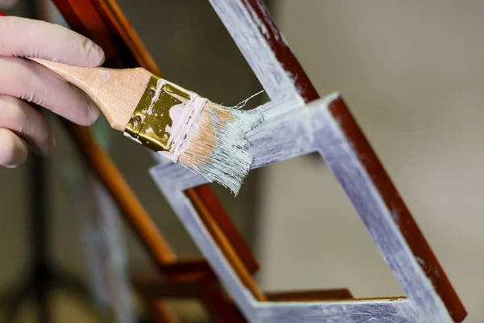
> Work out how far the paintbrush is from the camera's viewpoint. Roughly is fine. Answer in a sentence.
The estimated depth of the paintbrush from the camera is 0.36 metres.
> Next, the distance between the wooden brush handle at x=106, y=87 and the paintbrush at x=170, y=119. Roughly is fine. Answer in a sentence.
The straight-line distance between the wooden brush handle at x=106, y=87 and the paintbrush at x=170, y=119 is 0.04 metres.
> For the log: distance between the gold ferrule at x=156, y=115 and the brush bristles at x=222, y=145? Roughly is fine. Answer in a sentence.
The direct distance between the gold ferrule at x=156, y=115 and the brush bristles at x=222, y=145 works out to 0.04 metres.
> What's the z-distance of the gold ferrule at x=156, y=115 from the camera? Roughly is fine. Answer in a sentence.
Relative to the camera, the gold ferrule at x=156, y=115 sits at a depth of 0.35 metres.
> From this vantage point, how far off is point x=415, y=245? Roughly is fine. Answer in a sentence.
The camera sees point x=415, y=245 at a depth of 0.35 metres.
